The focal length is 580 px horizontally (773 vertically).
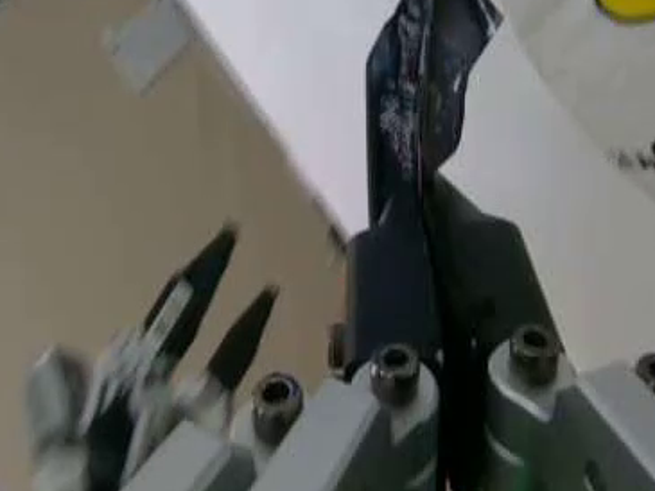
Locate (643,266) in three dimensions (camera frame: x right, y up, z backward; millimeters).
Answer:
(288, -14, -507)

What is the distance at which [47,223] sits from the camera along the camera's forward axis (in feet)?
6.387

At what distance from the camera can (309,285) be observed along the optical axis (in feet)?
6.800

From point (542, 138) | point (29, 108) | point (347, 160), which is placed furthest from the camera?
point (29, 108)

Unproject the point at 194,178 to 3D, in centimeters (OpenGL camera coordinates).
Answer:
(-46.2, 18.0, -205.2)

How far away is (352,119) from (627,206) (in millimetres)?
399

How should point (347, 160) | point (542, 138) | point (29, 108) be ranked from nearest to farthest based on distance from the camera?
point (542, 138) < point (347, 160) < point (29, 108)

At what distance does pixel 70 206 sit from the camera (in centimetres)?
196.7

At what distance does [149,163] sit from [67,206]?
0.284 meters

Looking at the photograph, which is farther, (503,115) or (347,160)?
(347,160)

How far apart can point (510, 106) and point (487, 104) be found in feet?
0.109

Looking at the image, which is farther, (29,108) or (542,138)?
(29,108)

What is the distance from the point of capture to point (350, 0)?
66.2 cm

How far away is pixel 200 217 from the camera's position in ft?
6.674

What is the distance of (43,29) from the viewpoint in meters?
2.038

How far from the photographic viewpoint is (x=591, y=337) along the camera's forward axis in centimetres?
62.8

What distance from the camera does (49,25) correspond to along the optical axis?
204.4cm

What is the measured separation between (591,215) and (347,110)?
36.6 centimetres

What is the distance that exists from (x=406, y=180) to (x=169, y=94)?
2066 mm

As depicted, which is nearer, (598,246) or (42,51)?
(598,246)

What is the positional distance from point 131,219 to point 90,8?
0.609 meters

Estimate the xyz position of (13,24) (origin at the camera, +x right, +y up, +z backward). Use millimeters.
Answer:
(-1087, 579, -2021)

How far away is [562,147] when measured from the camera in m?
0.515
